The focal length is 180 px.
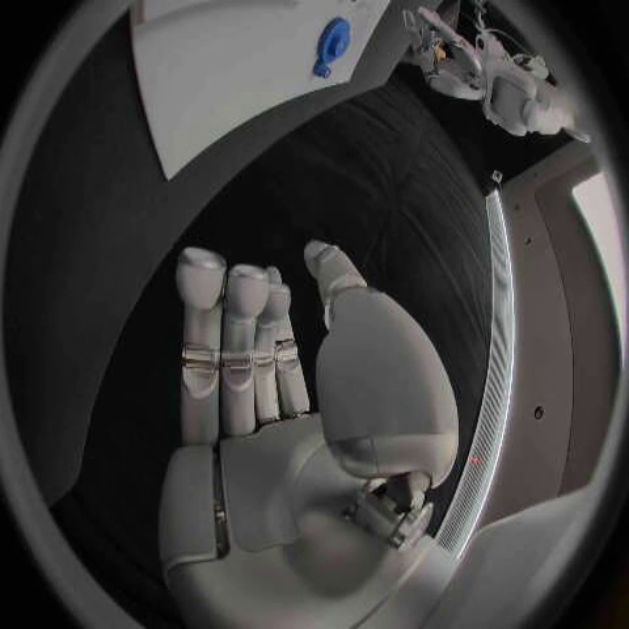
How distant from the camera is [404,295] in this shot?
81.6 cm

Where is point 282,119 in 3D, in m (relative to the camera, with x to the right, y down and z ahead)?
(-0.042, -0.242, 0.209)

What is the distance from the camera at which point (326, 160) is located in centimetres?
75.9

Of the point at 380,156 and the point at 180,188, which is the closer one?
the point at 180,188

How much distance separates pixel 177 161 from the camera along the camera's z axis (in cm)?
11.3

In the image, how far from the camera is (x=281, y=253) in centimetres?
61.0

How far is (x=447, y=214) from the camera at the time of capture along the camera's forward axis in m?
1.143

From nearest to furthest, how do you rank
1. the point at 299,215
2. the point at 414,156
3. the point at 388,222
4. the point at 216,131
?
the point at 216,131 → the point at 299,215 → the point at 388,222 → the point at 414,156

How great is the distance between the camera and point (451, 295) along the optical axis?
976 mm

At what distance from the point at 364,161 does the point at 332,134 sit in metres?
0.230

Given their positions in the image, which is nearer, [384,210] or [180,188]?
[180,188]

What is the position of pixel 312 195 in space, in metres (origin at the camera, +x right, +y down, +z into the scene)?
(0.013, -0.409, 0.696)

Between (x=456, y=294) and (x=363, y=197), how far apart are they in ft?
2.866

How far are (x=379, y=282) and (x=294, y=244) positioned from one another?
0.411 m

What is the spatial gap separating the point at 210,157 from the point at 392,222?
37.65 inches

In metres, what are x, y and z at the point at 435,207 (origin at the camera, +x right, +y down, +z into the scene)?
(0.984, -0.671, 1.079)

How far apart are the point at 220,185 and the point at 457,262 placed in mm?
1566

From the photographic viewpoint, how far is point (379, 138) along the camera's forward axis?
3.187 feet

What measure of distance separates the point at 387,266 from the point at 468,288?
37.33 inches

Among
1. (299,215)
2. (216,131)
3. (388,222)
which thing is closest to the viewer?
(216,131)

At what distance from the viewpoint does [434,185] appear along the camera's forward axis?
1143 millimetres

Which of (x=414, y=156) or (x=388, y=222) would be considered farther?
(x=414, y=156)

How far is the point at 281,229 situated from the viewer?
62.1 cm
